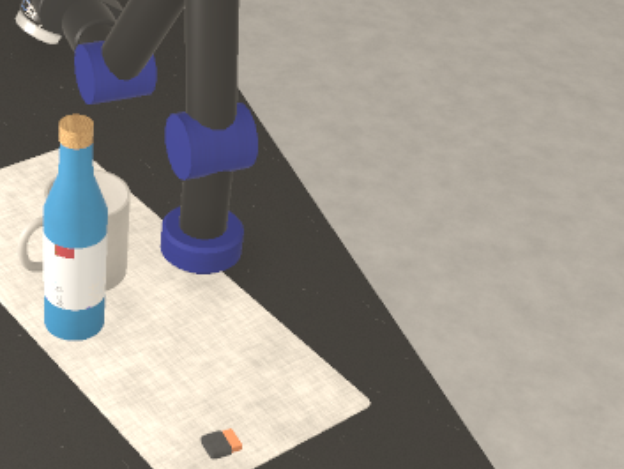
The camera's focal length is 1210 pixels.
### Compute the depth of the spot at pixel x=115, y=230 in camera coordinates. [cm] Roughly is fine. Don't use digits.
one hundred twenty centimetres

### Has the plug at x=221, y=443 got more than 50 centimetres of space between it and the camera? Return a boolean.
true

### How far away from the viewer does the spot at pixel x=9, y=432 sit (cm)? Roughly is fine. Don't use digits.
one hundred six centimetres

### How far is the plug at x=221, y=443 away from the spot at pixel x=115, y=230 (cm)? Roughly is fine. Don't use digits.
twenty-five centimetres

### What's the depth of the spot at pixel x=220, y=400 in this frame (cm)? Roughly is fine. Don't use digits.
one hundred thirteen centimetres

